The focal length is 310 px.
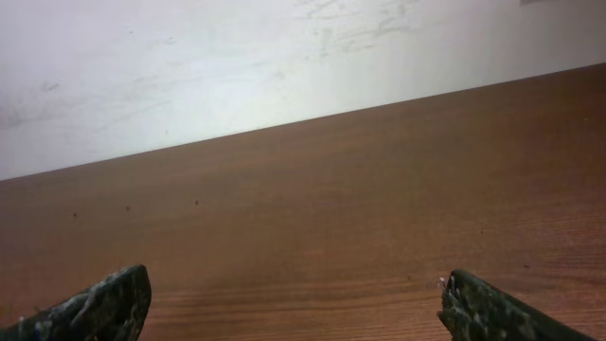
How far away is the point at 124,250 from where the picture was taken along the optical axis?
1.287ft

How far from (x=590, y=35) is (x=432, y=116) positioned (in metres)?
0.310

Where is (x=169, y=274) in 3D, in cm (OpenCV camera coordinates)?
(-14.5, 11.6, 34.0)

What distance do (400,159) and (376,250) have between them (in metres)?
0.168

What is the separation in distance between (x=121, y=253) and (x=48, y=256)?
12.3 centimetres

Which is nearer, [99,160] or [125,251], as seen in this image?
[125,251]

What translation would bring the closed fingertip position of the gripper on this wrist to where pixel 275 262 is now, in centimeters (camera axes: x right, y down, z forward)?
(-2.6, 6.2, 22.6)

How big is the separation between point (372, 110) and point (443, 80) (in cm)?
14.2

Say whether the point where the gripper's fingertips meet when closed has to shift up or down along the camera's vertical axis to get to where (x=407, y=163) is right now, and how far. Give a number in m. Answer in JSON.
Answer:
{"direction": "up", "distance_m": 0.043}

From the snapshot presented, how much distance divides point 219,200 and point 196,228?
0.190ft

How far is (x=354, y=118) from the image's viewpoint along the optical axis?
57.4 centimetres

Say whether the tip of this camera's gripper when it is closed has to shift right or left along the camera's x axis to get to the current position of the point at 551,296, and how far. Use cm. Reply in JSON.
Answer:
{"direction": "right", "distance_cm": 19.1}

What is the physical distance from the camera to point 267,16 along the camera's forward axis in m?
0.525

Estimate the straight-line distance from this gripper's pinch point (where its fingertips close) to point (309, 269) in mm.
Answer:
218

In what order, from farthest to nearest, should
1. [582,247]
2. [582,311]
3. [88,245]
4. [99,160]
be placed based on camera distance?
[99,160]
[88,245]
[582,247]
[582,311]

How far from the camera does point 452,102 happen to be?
542 millimetres

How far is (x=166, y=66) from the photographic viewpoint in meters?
0.574

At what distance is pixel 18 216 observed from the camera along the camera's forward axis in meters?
0.543

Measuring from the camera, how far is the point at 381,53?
1.804 ft

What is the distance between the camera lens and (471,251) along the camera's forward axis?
27.9 cm

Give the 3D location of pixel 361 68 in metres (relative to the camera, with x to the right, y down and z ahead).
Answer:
(0.112, -0.186, 0.565)

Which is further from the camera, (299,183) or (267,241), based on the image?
(299,183)

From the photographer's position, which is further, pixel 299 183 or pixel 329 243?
pixel 299 183

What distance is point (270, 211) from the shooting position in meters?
0.393

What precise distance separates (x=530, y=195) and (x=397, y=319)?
20.4 centimetres

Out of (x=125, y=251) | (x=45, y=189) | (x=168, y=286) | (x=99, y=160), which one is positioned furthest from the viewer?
(x=99, y=160)

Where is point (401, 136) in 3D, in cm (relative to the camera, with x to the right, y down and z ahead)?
(15.8, -5.1, 47.8)
